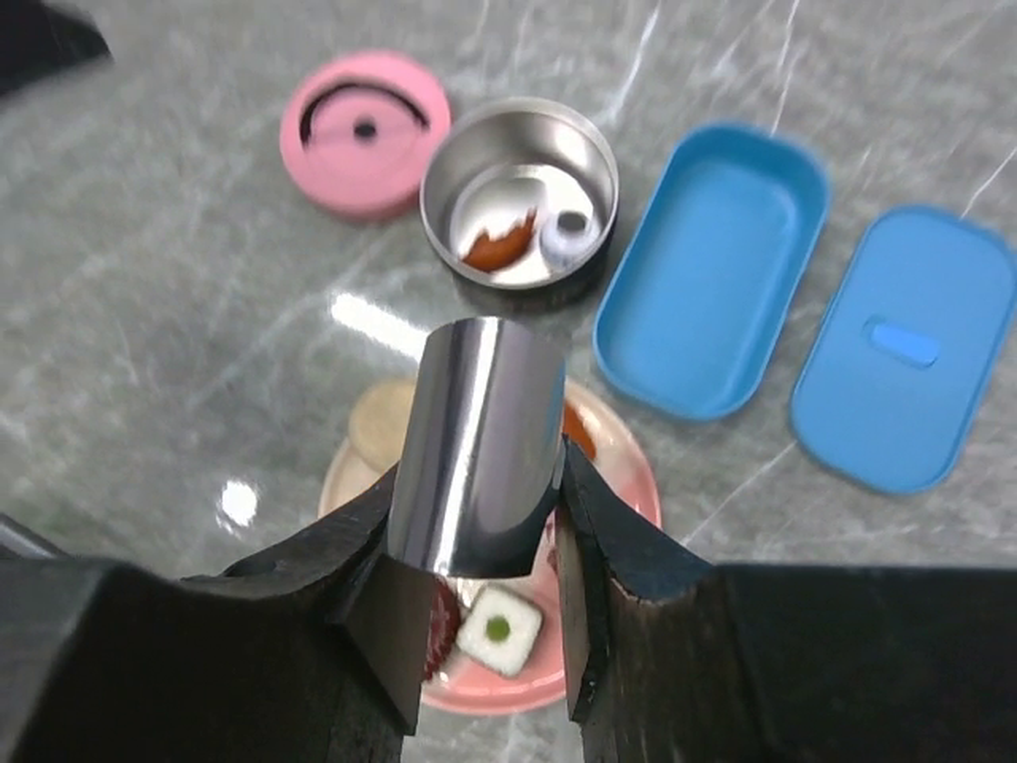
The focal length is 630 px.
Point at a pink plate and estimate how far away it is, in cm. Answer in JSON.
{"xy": [464, 687], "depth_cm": 36.5}
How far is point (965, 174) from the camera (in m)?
0.421
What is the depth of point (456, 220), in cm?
42.1
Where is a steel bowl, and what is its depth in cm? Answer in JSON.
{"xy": [520, 154], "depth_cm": 41.8}
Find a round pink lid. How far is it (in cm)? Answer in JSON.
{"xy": [366, 123], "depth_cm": 43.6}
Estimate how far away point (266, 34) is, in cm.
48.0
